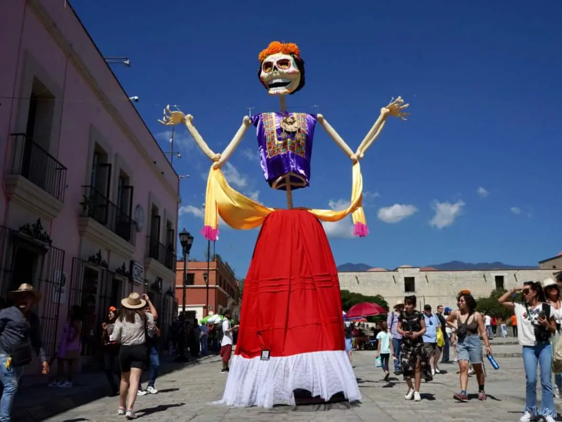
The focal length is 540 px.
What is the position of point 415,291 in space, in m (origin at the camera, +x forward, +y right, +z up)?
(57.99, 14.38, -8.62)

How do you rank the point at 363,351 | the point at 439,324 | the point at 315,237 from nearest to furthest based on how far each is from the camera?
1. the point at 315,237
2. the point at 439,324
3. the point at 363,351

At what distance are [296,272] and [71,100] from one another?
786cm

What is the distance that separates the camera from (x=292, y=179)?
6.86m

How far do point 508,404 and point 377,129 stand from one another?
3782mm

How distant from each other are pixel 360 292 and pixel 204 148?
2065 inches

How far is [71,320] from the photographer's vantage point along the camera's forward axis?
32.9ft

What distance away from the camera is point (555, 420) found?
17.4 feet

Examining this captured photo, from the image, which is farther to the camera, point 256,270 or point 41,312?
point 41,312

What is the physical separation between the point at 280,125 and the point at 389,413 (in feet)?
11.7

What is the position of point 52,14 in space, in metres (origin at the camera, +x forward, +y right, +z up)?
(10.84, -4.57, 3.92)

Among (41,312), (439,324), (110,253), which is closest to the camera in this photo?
(41,312)

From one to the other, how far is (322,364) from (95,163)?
1061 cm

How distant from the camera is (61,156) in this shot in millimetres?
11495

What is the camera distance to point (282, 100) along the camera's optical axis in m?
7.14

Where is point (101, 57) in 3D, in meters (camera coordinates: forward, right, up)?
(13.99, -4.62, 3.96)

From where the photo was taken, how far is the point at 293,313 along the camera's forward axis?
19.8ft

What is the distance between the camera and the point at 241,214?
6.73 m

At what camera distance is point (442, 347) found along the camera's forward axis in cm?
1291

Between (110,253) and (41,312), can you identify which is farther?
(110,253)

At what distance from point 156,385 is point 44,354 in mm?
4847

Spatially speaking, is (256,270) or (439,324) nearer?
(256,270)

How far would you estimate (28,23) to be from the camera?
989 centimetres
